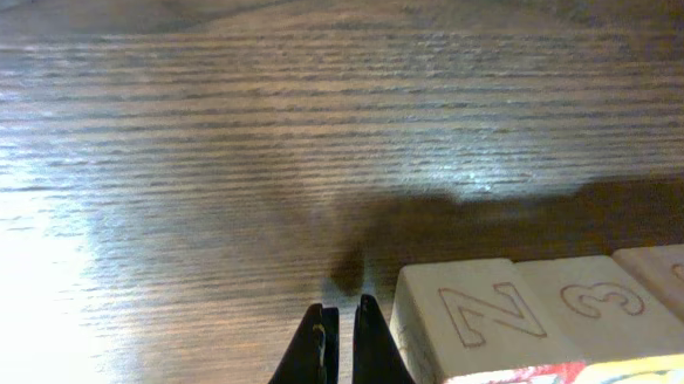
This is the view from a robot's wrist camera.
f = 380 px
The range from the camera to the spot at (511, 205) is 9.2 centimeters.
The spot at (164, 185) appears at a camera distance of 7.6 centimeters.
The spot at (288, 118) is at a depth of 7.3 centimeters.
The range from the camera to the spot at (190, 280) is 8.9 centimeters.
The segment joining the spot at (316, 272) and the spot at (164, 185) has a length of 4.1 centimeters.
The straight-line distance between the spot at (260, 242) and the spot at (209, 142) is 2.6 centimeters.
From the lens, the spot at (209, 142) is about 7.3 centimeters away.
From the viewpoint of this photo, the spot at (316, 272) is 9.4 centimeters away.
